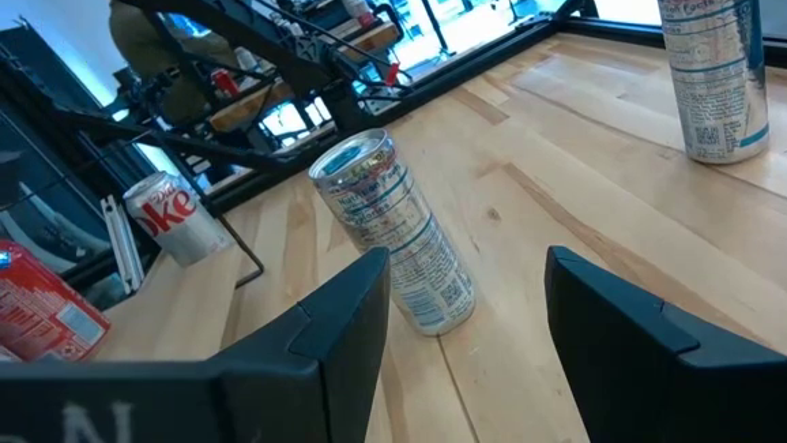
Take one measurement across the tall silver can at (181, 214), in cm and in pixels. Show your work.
Actual span ~ 6.1 cm
Endpoints: (153, 238), (197, 202)
Apparent span = sqrt((197 - 153)**2 + (238 - 202)**2) = 57 px
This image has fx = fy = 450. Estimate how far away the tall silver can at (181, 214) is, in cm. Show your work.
Depth = focal length * actual span / apparent span = 450 * 6.1 / 57 = 48.2 cm
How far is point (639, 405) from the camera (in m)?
0.07
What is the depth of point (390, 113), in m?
0.71
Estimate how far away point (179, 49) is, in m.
1.72
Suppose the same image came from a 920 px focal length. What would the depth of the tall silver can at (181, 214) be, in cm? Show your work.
Depth = focal length * actual span / apparent span = 920 * 6.1 / 57 = 98.5 cm
